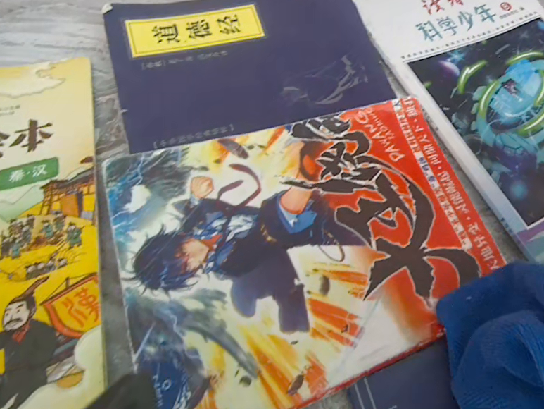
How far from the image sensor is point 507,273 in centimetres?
21.6

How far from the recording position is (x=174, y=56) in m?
0.350

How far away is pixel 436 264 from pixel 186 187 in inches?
5.89

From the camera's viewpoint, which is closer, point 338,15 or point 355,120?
point 355,120

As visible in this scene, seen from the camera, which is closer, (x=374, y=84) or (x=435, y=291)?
(x=435, y=291)

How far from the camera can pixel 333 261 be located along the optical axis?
0.902 ft

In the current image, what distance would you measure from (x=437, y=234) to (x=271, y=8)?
0.694ft

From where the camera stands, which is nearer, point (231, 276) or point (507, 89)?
point (231, 276)

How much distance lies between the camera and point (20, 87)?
0.343 m

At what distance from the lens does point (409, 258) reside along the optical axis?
276 mm

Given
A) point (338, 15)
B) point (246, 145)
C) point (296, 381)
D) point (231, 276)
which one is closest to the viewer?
point (296, 381)

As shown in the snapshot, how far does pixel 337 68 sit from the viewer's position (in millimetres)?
352

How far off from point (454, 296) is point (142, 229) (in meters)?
0.168

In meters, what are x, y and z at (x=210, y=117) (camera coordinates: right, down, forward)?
(-0.038, -0.056, 0.330)

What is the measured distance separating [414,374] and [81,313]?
0.169m

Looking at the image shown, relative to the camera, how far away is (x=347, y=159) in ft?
1.000

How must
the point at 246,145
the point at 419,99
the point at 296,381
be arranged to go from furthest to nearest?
the point at 419,99 → the point at 246,145 → the point at 296,381

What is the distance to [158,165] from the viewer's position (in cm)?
29.1

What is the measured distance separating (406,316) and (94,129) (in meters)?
0.223

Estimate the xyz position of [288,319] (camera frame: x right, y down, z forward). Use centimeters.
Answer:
(1.1, 5.4, 26.1)

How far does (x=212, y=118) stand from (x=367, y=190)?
0.371ft

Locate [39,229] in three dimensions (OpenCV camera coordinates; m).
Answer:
(-0.118, 0.009, 0.292)

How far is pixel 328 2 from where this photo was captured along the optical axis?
0.371 meters
